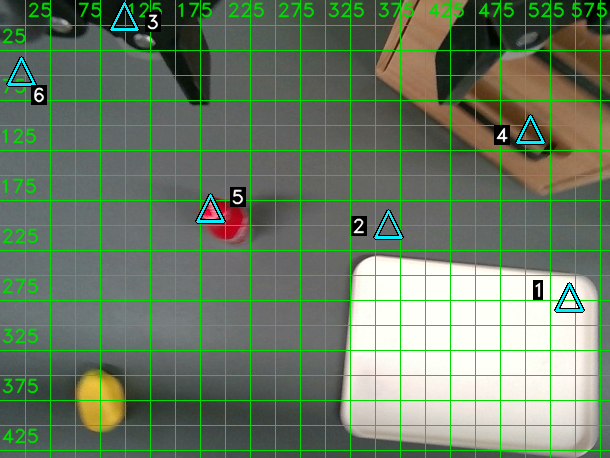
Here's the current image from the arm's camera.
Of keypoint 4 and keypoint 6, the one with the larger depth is keypoint 6.
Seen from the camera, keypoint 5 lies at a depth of 43 cm.
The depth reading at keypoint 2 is 63 cm.
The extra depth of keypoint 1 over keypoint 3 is 53 cm.
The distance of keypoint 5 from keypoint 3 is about 35 cm.
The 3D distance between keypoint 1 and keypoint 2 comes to 31 cm.
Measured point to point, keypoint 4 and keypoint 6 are 80 cm apart.
